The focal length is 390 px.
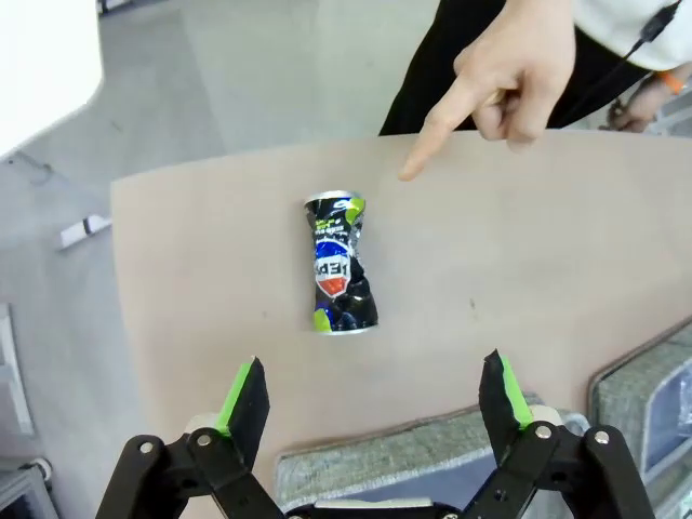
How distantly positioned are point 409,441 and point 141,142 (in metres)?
1.271

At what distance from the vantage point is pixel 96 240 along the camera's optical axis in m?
1.100

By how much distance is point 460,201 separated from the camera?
1.201ft

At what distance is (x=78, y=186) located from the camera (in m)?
1.104

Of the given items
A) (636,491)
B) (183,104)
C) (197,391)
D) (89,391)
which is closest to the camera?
(636,491)

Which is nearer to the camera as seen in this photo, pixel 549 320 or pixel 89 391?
pixel 549 320

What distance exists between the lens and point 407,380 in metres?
0.345

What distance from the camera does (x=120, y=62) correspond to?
3.815ft

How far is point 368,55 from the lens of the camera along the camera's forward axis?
131.4cm

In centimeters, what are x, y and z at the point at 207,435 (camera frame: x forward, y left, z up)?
(9.8, 4.0, -4.7)

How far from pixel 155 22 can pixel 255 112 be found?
0.636 m

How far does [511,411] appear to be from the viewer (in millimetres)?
103

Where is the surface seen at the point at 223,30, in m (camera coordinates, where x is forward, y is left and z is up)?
(1.238, 0.473, 0.885)

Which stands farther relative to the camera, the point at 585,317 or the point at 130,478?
the point at 585,317

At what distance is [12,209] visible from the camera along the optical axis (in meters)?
1.046

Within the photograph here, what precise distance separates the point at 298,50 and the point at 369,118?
375 millimetres

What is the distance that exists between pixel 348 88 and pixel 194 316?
1.183 m

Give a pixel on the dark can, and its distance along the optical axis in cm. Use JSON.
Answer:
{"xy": [338, 264], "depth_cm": 29.9}
